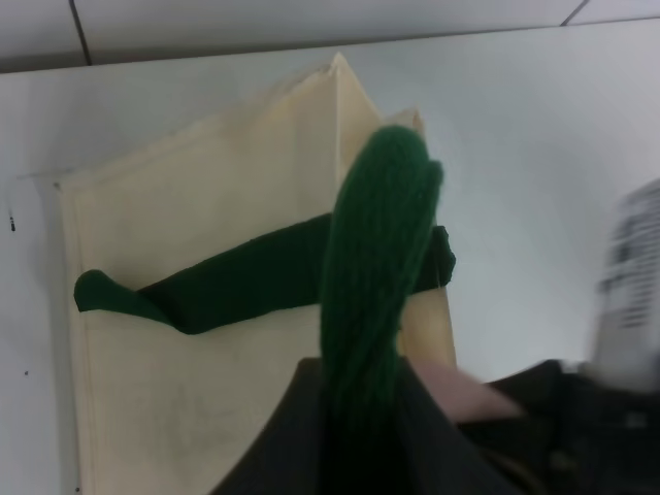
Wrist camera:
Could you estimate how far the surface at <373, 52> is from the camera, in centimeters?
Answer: 49.3 centimeters
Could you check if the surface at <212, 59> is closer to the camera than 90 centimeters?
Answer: yep
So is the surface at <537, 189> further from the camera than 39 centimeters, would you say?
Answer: yep
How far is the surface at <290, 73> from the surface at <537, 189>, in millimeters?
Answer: 217 millimeters
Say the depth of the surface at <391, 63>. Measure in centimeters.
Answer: 49.5 centimeters
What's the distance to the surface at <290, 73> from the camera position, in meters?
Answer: 0.475 meters
